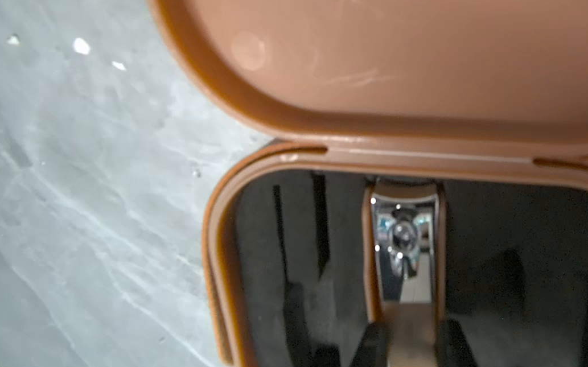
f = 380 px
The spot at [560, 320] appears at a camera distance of 3.2 in.
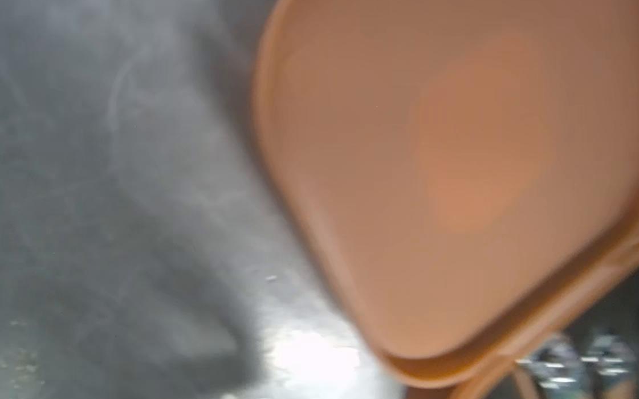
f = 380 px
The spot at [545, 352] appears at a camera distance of 4.9 in.
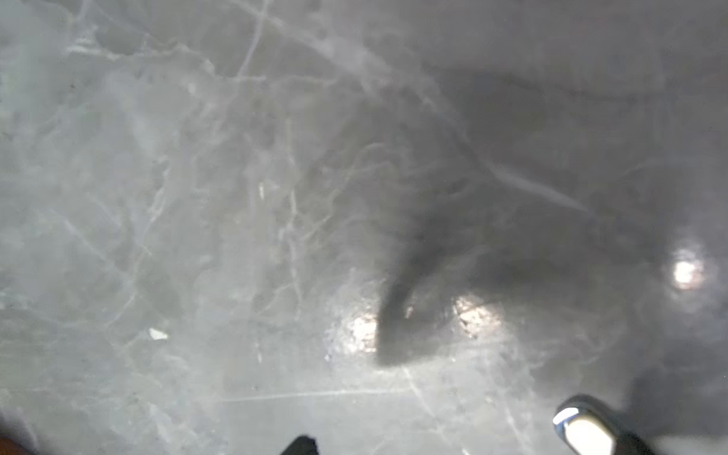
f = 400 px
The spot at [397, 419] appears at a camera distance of 4.7 in.
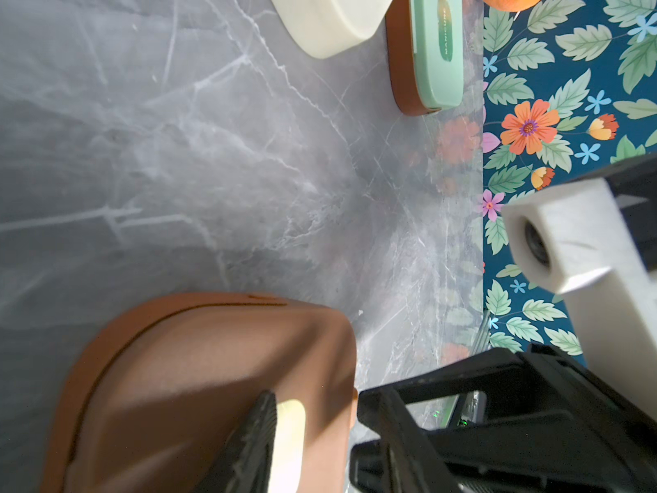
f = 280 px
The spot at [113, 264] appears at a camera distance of 2.9 in.
